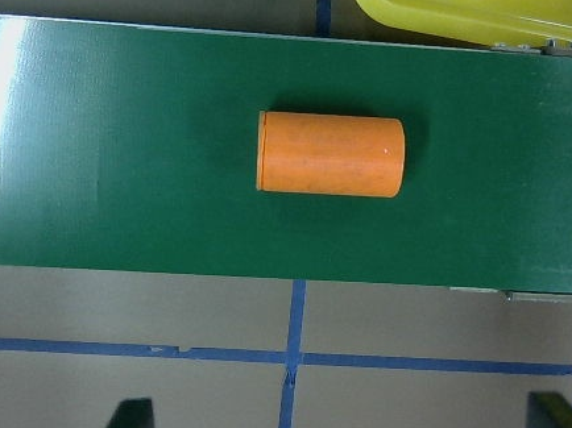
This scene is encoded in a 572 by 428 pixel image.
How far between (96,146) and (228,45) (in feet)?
0.32

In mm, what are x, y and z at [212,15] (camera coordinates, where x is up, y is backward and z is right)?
(135, -410, -49)

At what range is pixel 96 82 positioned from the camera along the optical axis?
35.4 centimetres

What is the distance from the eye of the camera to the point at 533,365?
0.49 metres

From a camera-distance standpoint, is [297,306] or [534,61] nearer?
[534,61]

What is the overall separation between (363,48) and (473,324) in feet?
0.80

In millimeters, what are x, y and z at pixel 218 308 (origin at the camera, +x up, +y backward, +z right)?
(-72, -467, -51)

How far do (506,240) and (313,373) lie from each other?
0.617ft

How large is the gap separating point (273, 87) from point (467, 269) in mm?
167

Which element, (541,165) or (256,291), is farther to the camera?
(256,291)

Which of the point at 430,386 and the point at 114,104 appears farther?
the point at 430,386

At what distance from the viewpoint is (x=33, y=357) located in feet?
1.55

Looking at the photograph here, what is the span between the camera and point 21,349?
1.544 ft

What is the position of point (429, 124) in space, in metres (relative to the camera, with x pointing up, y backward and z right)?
(0.054, -0.368, 0.086)

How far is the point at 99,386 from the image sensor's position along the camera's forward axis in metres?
0.48

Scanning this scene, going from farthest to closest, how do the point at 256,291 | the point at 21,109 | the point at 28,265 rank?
the point at 256,291, the point at 28,265, the point at 21,109

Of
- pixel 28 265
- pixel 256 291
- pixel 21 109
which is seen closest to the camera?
pixel 21 109

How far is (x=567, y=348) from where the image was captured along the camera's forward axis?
48.8 centimetres

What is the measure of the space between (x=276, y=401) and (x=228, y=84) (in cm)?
26.1

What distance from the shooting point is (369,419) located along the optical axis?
49.8cm

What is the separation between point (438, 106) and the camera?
0.36m

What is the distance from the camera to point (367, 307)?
47.2 cm

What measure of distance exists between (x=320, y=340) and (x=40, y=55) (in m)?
0.28
